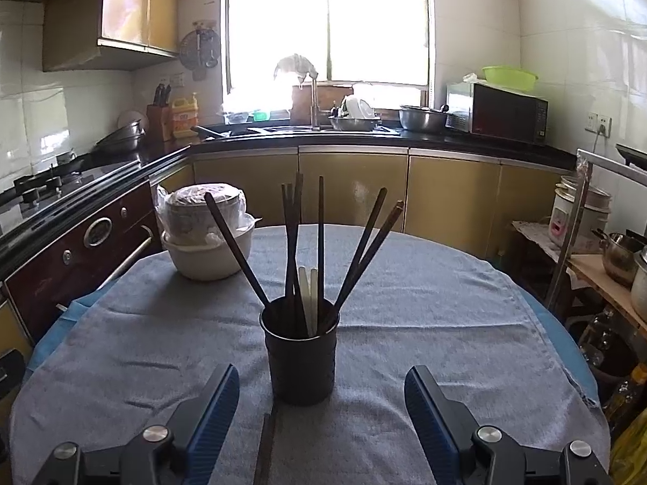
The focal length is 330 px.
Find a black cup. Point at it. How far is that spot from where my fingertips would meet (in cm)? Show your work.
Where the fingertips would meet: pixel (321, 372), depth ≈ 12.9 cm
Black cup: pixel (300, 364), depth ≈ 31.9 cm
Forward = object depth − fingertip depth = 31.9 − 12.9 = 19.0 cm
Right of the fingertips ≈ -2.0 cm
Down from the fingertips ≈ 4.6 cm
Distance = √(forward² + right² + down²) = √(19.0² + (-2.0)² + 4.6²) = 19.7 cm
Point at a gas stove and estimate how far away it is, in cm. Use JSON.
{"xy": [70, 173], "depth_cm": 72.6}
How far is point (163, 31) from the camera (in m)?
1.142
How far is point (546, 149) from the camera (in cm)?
124.3
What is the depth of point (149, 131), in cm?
145.3
